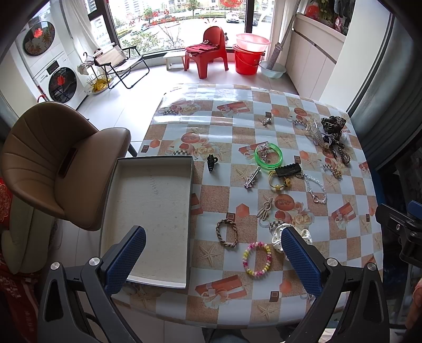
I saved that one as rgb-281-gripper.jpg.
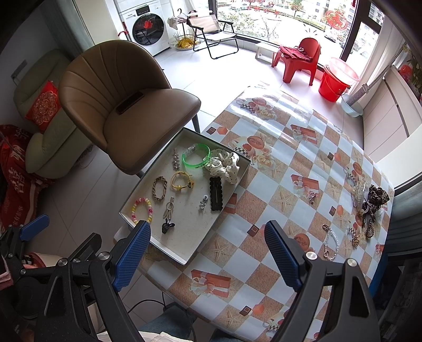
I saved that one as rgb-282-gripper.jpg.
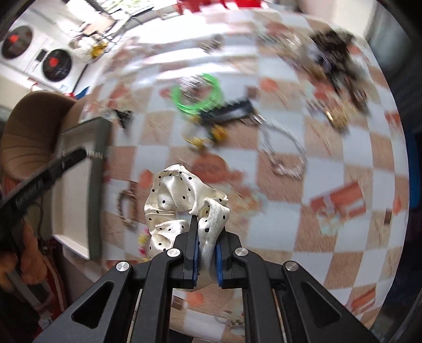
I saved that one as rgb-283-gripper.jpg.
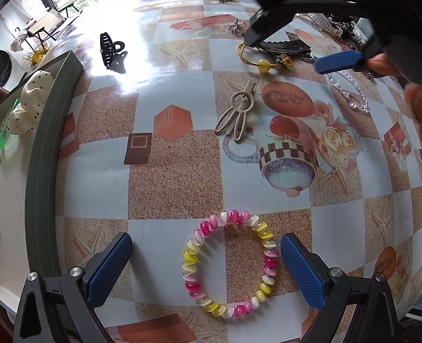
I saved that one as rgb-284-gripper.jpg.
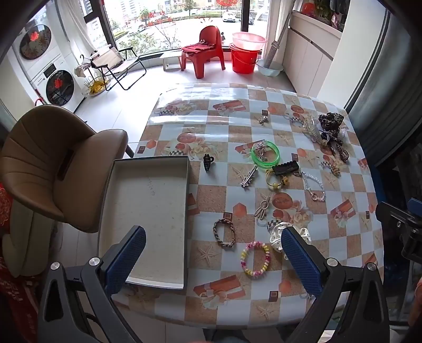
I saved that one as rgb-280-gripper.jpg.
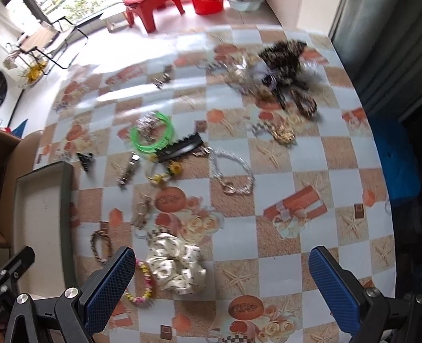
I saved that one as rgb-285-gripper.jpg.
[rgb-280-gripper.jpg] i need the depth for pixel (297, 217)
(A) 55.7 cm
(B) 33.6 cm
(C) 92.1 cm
(B) 33.6 cm
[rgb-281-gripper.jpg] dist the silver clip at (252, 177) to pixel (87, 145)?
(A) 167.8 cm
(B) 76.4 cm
(B) 76.4 cm
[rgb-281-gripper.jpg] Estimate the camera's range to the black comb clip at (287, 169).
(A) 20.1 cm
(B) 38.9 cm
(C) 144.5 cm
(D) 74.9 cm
(B) 38.9 cm
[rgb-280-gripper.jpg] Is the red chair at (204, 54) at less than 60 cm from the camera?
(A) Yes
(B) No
(B) No
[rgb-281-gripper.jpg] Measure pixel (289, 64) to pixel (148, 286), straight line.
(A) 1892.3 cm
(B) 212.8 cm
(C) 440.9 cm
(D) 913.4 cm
(B) 212.8 cm
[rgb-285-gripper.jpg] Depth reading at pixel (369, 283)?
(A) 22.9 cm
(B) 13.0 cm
(A) 22.9 cm
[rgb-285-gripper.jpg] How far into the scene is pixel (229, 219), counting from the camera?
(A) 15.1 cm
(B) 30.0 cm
(B) 30.0 cm
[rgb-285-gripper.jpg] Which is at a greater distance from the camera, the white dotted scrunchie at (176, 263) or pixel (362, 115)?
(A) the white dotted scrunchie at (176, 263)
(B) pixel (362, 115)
(B) pixel (362, 115)
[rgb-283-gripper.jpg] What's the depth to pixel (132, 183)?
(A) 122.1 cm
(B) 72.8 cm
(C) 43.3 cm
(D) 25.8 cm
(D) 25.8 cm
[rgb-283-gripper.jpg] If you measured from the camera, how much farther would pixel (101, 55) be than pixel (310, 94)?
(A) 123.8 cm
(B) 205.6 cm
(A) 123.8 cm
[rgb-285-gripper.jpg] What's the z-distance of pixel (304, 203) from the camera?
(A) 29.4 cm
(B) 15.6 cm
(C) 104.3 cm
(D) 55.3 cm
(A) 29.4 cm
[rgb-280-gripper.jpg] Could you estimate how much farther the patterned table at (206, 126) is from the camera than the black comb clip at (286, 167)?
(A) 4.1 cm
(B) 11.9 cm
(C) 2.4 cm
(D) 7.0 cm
(D) 7.0 cm
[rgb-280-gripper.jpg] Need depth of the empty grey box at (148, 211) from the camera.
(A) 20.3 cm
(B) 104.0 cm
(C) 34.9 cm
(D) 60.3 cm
(C) 34.9 cm
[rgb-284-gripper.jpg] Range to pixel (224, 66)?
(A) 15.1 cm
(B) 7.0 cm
(A) 15.1 cm
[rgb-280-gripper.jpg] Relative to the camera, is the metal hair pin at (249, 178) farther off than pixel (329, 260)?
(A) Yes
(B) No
(A) Yes
